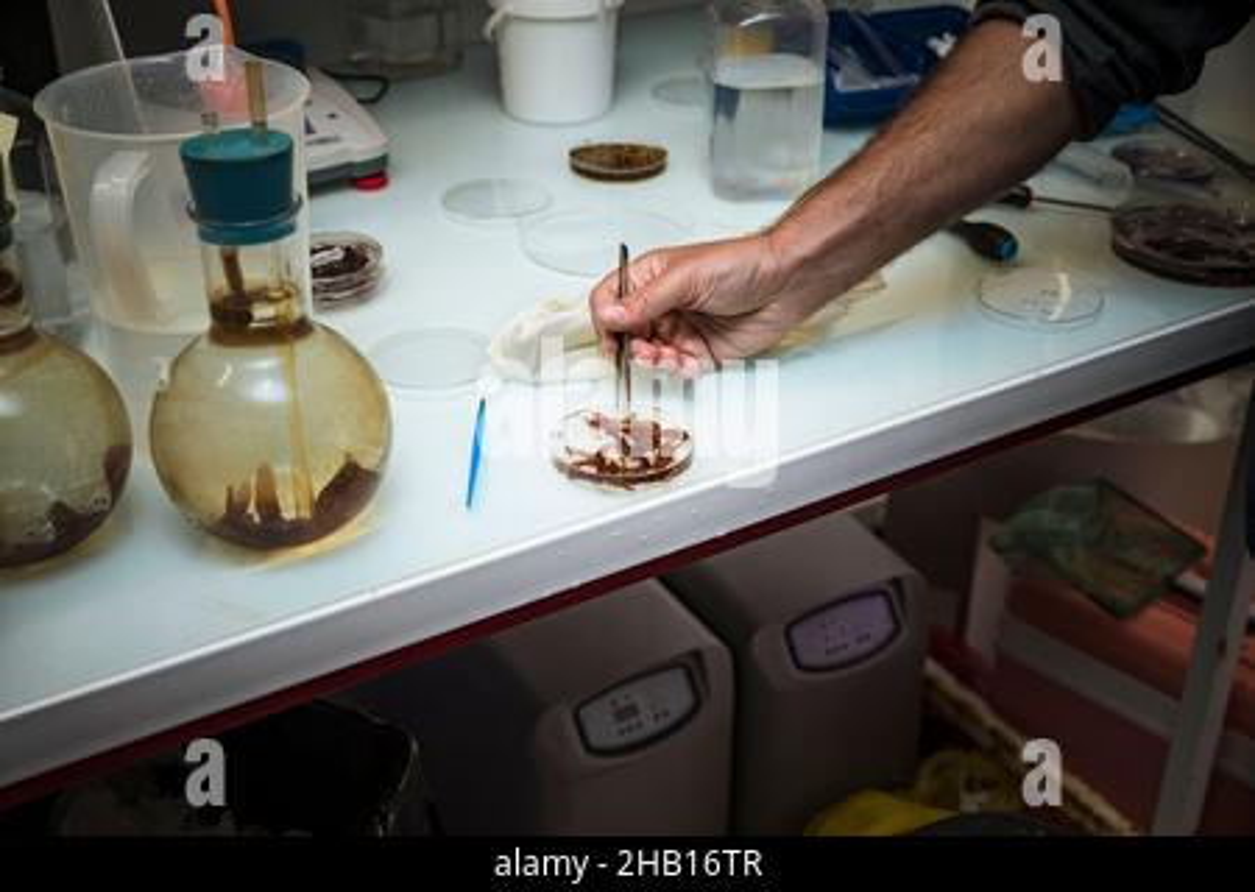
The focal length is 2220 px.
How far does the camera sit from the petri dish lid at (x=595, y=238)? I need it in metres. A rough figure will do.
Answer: Roughly 1.5 m
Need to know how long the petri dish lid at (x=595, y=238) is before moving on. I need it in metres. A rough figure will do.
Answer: Roughly 0.1 m
